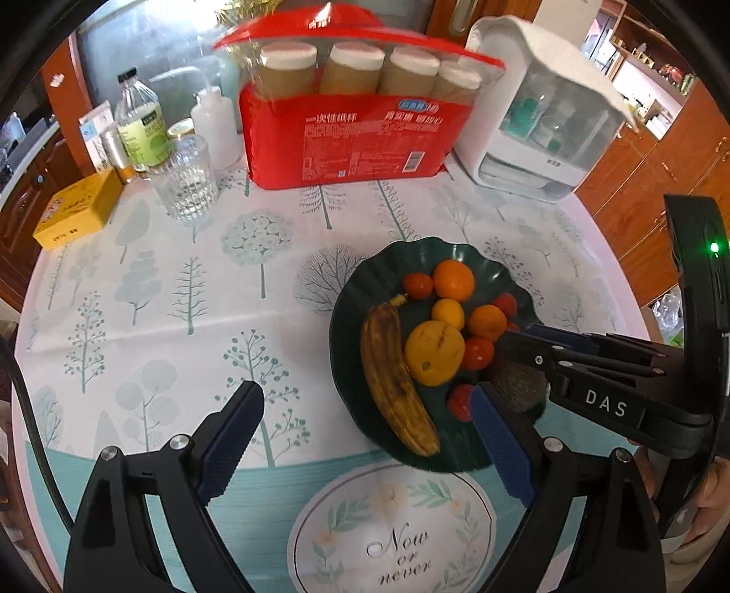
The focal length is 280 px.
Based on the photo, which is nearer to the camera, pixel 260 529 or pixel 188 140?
pixel 260 529

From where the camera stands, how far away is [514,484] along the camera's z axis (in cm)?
6.5

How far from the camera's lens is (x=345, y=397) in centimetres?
21.4

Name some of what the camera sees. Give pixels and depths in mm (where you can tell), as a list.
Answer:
- tablecloth (401, 552)
- red pack (351, 132): 268 mm

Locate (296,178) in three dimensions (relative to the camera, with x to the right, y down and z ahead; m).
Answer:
(-0.084, -0.164, 0.320)

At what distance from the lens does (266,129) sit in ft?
0.762

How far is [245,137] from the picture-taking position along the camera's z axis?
25.2 centimetres

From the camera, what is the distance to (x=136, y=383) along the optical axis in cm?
20.6

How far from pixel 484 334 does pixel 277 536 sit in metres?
0.268

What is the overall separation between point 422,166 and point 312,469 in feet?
1.294

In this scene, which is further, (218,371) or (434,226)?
(434,226)

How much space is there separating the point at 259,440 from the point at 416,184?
380 mm

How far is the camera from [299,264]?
29.1 centimetres

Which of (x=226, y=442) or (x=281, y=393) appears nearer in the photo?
(x=226, y=442)

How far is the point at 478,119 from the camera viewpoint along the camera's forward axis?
320 mm

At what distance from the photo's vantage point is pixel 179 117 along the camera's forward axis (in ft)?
0.958

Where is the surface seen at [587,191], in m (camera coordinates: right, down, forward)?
(1.503, -0.790, 1.307)

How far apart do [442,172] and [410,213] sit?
13.1 centimetres
